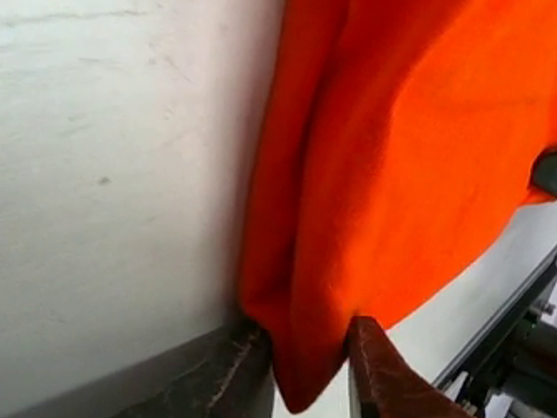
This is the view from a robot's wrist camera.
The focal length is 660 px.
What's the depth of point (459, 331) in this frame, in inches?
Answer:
~13.5 inches
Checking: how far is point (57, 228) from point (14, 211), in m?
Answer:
~0.008 metres
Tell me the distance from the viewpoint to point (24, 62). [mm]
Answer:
~79 millimetres
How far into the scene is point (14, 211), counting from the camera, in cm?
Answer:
~8.6 centimetres
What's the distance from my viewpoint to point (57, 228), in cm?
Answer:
~9.3 centimetres
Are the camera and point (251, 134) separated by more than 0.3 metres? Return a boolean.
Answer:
false
